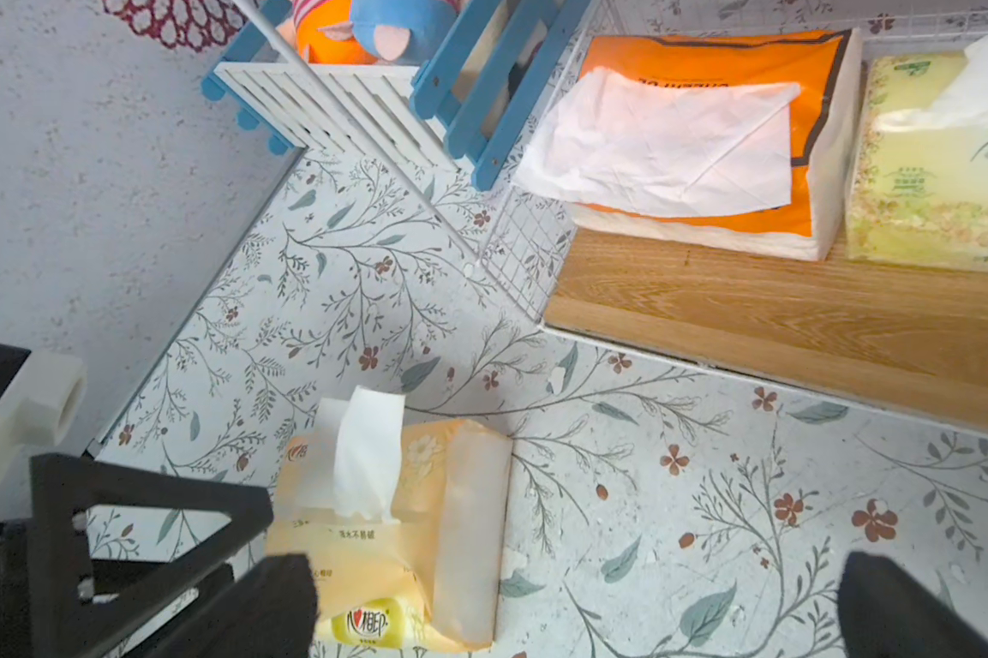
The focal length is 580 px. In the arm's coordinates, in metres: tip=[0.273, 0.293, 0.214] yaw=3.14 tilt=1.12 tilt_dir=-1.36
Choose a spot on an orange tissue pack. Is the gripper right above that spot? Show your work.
Orange tissue pack: pixel (728, 60)
Going straight down, the gripper lands at: (765, 657)
Gap right in the image ≈ 0.038 m, ignoring height (the point only appears left of the landing spot because of the viewpoint)
Gap up in the image ≈ 0.249 m
Image right, in the arm's axes = (cos(yaw), sin(yaw)) = (cos(3.14), sin(3.14)) = (-1.000, 0.002)
Image up, in the arm's axes = (-sin(yaw), cos(yaw)) = (-0.002, -1.000)
Move = gap right × image right + gap up × image up = 0.038 × (-1.000, 0.002) + 0.249 × (-0.002, -1.000) = (-0.038, -0.249) m
Goal = tip + move = (0.273, 0.293) + (-0.038, -0.249) = (0.235, 0.044) m
Distance to move = √((-0.038)² + (-0.249)²) = 0.252 m
Lined up (within 0.02 m)? 0.252 ≥ 0.02, so no
